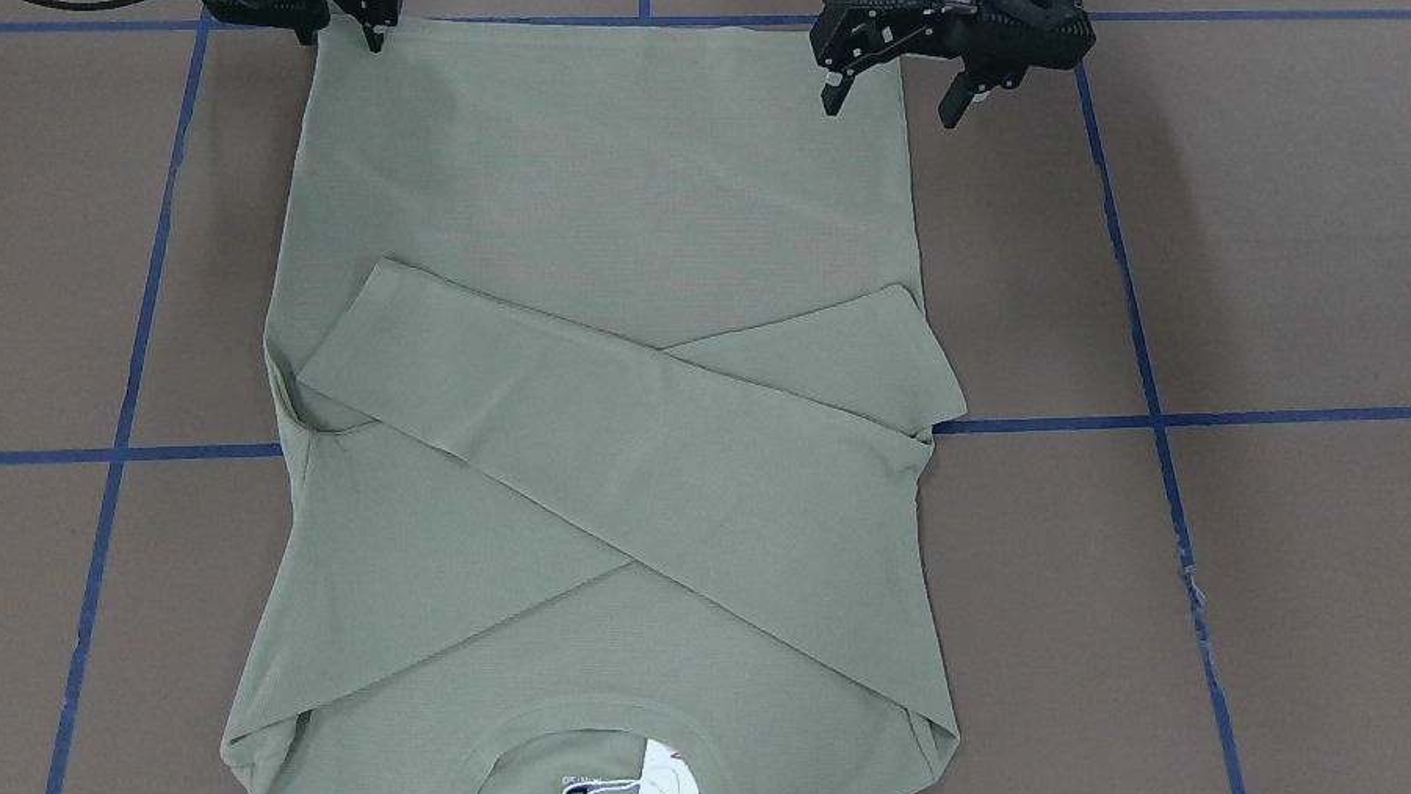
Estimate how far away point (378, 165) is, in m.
0.914
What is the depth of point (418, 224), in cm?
89.0
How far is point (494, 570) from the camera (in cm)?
78.2
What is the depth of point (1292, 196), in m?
0.957
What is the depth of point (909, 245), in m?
0.903
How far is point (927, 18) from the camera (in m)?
0.687
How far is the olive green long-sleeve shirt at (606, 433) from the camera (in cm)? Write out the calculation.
Endpoints: (270, 433), (943, 433)
Actual size ~ 51.0 cm
Apparent size = 943 - 270 = 673 px
Focal length ~ 1080 px
Depth = focal length * actual size / apparent size = 1080 * 51.0 / 673 = 81.8 cm
